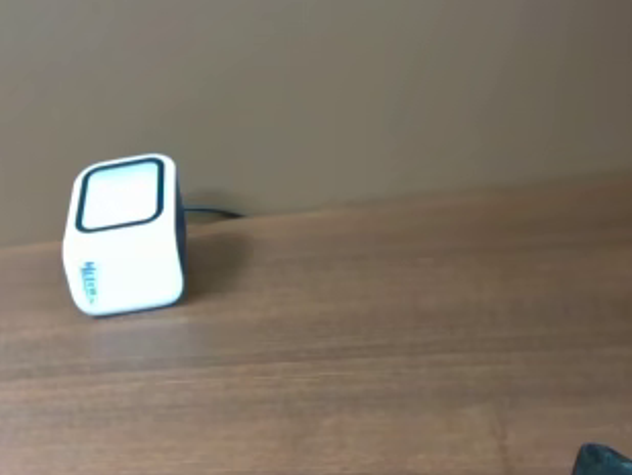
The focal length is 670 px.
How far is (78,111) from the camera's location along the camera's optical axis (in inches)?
23.57

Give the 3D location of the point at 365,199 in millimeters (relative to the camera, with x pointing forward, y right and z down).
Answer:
(638, 45, -36)

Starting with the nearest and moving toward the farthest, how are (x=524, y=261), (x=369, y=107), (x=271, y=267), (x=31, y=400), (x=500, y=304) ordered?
(x=31, y=400), (x=500, y=304), (x=524, y=261), (x=271, y=267), (x=369, y=107)

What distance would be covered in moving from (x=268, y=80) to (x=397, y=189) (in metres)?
0.16

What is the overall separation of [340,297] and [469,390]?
0.428 ft

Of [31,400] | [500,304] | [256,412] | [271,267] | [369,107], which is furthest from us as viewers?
[369,107]

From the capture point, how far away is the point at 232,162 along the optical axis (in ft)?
2.04

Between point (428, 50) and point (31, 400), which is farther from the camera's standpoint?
point (428, 50)

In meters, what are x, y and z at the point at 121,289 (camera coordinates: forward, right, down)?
(0.499, -0.150, 0.040)

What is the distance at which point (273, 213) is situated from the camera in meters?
0.65

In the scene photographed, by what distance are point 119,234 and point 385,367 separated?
0.22 m

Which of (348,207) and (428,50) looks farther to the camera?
(348,207)

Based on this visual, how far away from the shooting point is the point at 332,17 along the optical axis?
22.05 inches

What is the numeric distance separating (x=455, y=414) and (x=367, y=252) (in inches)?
7.80

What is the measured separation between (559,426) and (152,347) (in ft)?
0.87

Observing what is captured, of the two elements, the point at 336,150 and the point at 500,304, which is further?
the point at 336,150

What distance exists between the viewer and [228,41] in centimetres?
57.0

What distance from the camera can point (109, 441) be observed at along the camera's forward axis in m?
0.38

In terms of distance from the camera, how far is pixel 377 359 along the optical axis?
42.2cm

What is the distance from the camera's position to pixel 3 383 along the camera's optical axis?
44.5 cm

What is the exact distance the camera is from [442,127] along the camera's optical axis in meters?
0.60

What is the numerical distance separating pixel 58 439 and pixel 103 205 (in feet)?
0.66

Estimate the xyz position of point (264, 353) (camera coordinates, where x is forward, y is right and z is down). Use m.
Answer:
(0.441, -0.035, 0.077)
